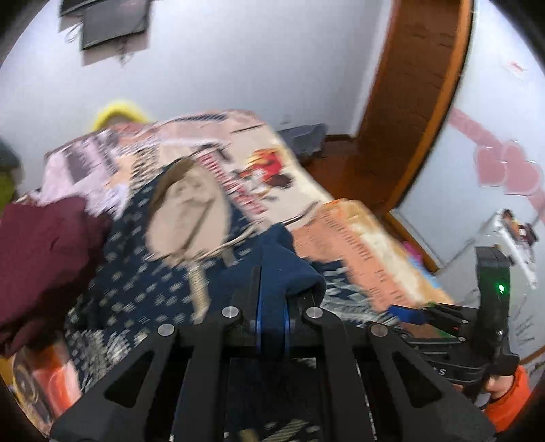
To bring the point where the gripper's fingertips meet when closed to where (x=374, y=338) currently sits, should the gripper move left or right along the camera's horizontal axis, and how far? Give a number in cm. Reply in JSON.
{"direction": "right", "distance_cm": 3.7}

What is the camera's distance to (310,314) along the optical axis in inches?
2.97

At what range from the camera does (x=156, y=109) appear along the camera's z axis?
39.40 inches

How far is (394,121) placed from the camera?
1.449 m

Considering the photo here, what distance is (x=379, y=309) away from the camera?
0.237m

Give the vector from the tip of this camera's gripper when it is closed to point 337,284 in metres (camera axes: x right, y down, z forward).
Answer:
(0.078, 0.043, 0.107)

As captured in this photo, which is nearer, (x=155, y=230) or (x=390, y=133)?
(x=155, y=230)

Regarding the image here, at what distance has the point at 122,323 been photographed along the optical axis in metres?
0.184

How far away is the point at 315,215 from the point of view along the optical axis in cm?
41.9

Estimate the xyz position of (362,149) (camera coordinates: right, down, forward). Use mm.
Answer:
(892, -710, 1875)

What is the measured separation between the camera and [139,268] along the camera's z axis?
239mm

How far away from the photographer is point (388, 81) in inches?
52.60

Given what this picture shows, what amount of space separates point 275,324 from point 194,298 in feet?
0.648

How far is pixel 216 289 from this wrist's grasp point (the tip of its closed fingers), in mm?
119

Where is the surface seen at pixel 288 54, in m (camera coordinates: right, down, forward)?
(0.108, -1.146, 1.116)

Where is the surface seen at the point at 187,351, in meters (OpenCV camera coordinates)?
(-0.031, 0.048, 0.061)

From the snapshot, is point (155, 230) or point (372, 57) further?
point (372, 57)

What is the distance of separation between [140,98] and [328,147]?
5.148 feet

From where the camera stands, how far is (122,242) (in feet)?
0.749

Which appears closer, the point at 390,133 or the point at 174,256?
the point at 174,256

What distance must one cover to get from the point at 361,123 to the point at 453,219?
1.348 meters

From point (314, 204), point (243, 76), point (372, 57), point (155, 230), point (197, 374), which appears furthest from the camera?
point (372, 57)

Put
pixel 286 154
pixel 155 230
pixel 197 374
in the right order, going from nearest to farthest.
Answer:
pixel 197 374
pixel 155 230
pixel 286 154

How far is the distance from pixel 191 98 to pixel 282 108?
70.6cm

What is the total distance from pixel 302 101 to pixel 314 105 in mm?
143

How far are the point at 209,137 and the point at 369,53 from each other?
184.5cm

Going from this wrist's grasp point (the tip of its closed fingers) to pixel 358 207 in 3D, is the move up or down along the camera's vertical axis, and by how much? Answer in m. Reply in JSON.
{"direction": "up", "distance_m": 0.063}
